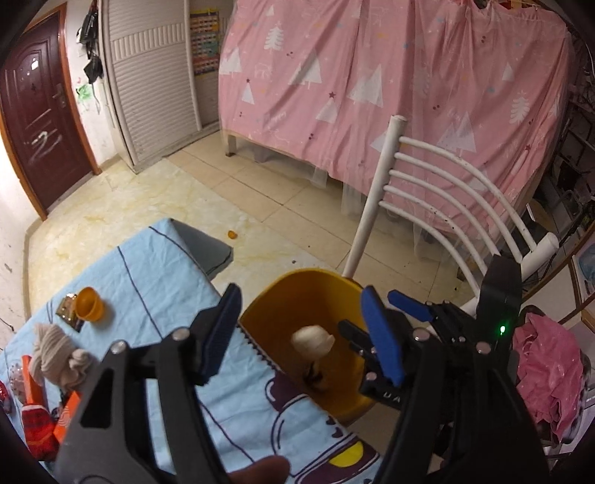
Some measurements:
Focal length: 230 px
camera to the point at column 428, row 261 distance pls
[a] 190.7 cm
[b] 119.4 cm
[b] 119.4 cm
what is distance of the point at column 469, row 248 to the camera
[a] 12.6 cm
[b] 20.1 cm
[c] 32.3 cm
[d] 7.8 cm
[c] 32.3 cm
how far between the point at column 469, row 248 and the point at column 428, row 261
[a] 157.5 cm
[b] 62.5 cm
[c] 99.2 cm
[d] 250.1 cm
[c] 99.2 cm
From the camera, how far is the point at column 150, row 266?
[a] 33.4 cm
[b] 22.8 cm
[b] 22.8 cm
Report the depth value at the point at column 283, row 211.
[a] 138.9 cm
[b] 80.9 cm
[a] 138.9 cm
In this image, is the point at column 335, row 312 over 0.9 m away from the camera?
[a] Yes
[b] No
[b] No
